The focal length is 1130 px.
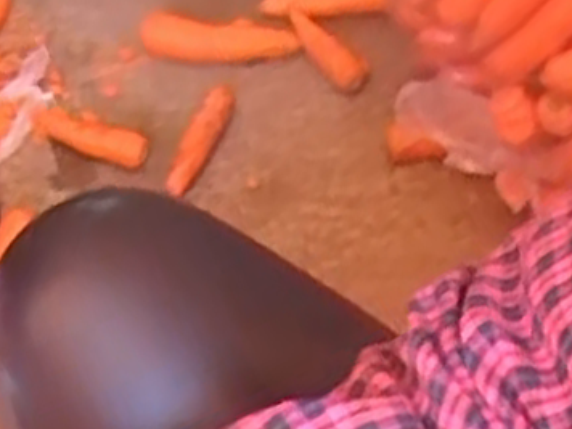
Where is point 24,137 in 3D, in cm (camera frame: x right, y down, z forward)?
(-29.6, -8.7, 125.6)

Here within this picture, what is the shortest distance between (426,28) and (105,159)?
370 mm

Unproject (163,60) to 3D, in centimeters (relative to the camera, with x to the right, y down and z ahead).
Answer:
(-14.9, -18.7, 135.6)

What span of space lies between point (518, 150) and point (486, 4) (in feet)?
0.464

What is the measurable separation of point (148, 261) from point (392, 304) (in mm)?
628

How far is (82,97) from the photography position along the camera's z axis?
1.294 metres

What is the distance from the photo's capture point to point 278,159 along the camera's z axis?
48.31 inches

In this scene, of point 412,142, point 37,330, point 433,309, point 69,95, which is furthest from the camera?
point 69,95

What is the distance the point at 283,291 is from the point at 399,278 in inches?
24.37

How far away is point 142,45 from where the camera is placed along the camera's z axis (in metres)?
1.346

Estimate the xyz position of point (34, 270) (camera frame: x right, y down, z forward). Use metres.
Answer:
(-0.105, 0.024, 0.468)

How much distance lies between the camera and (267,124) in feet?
4.101

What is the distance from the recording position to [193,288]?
0.503 m

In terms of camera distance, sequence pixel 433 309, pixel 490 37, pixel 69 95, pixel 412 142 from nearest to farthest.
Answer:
pixel 433 309
pixel 490 37
pixel 412 142
pixel 69 95

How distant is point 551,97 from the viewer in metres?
0.982

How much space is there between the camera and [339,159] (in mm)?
1214

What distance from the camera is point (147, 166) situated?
121.2 cm

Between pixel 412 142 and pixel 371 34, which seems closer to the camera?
pixel 412 142

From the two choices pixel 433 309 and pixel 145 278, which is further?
pixel 145 278

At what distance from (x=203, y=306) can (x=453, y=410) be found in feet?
0.579

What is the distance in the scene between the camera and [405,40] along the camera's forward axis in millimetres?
1322

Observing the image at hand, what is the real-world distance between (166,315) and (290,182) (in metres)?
0.719

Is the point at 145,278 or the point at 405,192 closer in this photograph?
the point at 145,278
